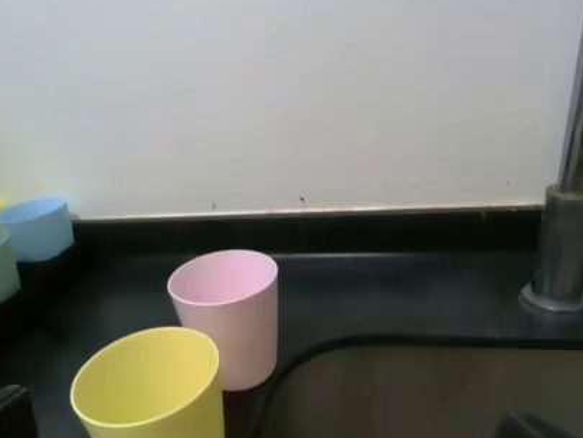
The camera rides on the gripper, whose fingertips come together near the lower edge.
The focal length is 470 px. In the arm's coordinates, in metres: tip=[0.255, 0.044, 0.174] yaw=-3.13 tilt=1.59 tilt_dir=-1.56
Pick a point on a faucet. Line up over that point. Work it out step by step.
Faucet: at (575, 153)
Going straight down, the gripper lands: below the picture
Offset right in the picture: about 0.215 m
Offset up in the picture: about 0.268 m
Picture right, in the arm's axes = (cos(yaw), sin(yaw)) = (cos(-3.13), sin(-3.13)) = (-1.000, -0.012)
Picture up, in the arm's axes = (-sin(yaw), cos(yaw)) = (0.012, -1.000)
Move = offset right * picture right + offset up * picture up = 0.215 * (-1.000, -0.012) + 0.268 * (0.012, -1.000) = (-0.212, -0.271) m
Goal = tip + move = (0.255, 0.044) + (-0.212, -0.271) = (0.043, -0.227) m
Distance to move = sqrt((-0.212)^2 + (-0.271)^2) = 0.344 m
Lined up before the move (within 0.02 m)? 0.344 >= 0.02, so no
